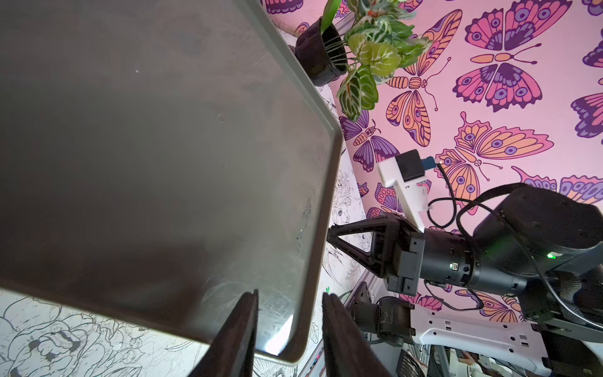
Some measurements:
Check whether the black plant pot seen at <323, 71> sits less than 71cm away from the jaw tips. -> Yes
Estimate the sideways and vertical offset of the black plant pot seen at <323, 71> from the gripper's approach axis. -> 5.4cm right, 8.7cm up
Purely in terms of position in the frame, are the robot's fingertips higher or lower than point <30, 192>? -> Lower
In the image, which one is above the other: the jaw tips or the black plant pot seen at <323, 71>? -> The black plant pot seen at <323, 71>
